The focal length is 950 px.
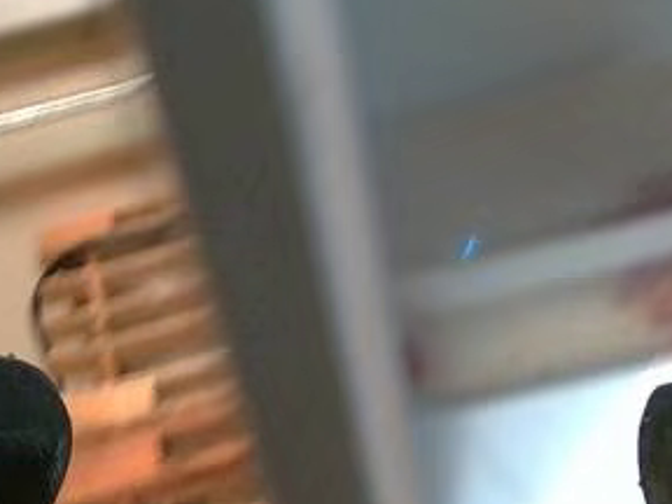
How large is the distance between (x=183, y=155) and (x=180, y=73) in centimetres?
1.4

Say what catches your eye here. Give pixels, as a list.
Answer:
- clear plastic tray (635, 225)

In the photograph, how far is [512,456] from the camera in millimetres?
296

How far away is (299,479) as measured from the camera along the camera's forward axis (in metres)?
0.20

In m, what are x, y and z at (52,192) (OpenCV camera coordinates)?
(-0.183, -0.038, 0.605)

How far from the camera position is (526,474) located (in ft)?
0.95

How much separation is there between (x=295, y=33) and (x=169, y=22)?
0.02m

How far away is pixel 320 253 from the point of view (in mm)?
181

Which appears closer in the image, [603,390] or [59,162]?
[603,390]

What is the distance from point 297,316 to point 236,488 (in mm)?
204

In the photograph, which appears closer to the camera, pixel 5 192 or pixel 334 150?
pixel 334 150

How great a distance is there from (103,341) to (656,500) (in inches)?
16.03

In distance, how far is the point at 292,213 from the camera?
0.17 m

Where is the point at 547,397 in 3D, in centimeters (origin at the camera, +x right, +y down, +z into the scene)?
(7.0, 4.9, 31.9)

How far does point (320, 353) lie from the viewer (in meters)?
0.19

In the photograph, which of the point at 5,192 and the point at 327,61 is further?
the point at 5,192

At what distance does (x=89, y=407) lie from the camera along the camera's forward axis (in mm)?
416

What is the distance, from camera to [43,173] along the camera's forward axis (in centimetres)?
59.9
